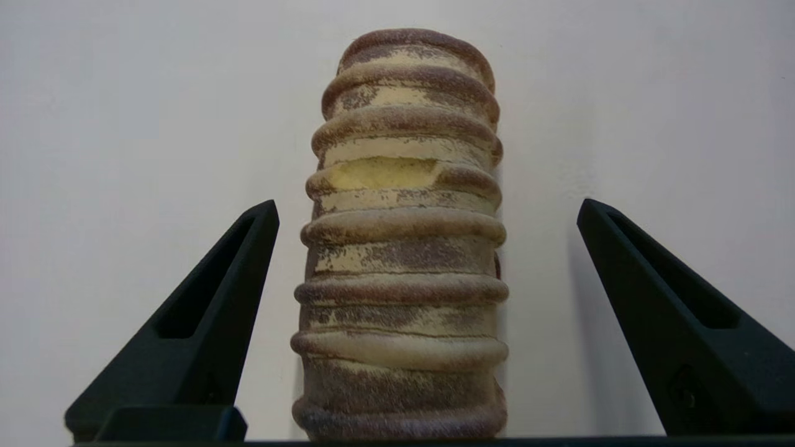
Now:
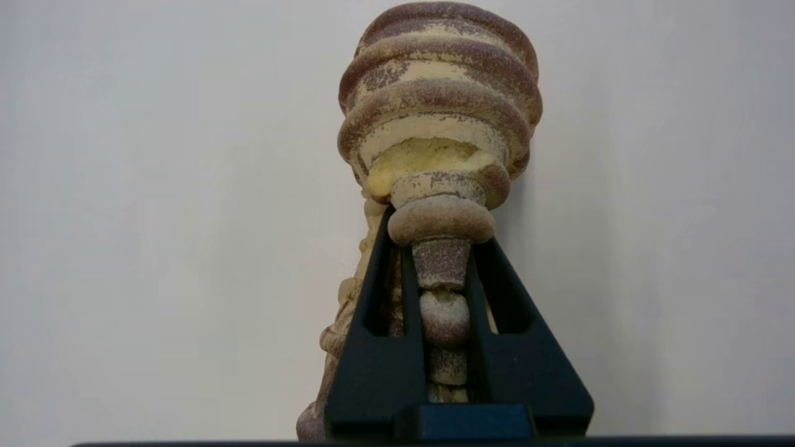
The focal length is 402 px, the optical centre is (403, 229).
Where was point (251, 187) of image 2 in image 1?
[197, 236]
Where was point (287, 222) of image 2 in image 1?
hidden
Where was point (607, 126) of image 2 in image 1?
[561, 181]
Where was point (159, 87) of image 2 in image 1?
[104, 127]
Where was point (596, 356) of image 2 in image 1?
[547, 422]
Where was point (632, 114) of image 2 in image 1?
[585, 169]
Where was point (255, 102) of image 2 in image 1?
[204, 146]
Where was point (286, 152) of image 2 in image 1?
[234, 200]
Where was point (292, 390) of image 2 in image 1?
out of view
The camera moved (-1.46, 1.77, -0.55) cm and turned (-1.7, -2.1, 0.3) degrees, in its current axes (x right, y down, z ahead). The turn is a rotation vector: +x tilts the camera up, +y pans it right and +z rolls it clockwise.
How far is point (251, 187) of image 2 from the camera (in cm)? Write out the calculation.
Match in image 1: (197, 236)
Lens distortion: small
With the camera's turn undone = (197, 236) rotated by (1.7, 2.1, -0.3) degrees = (215, 225)
Shift in y = 225 - 187 = 38 px
Pixels from centre = 225 - 229 = -4 px
Depth = (focal length · move down - pixels from centre · move ahead) / shift = (402 · 1.77 - (-4) · (-0.55)) / 38 = (711.54 - 2.2) / 38 = 709.34 / 38 = 18.7 cm
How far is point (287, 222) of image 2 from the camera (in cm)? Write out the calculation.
Match in image 1: hidden, so can't triangulate
Depth by eye ≈ 18.0 cm
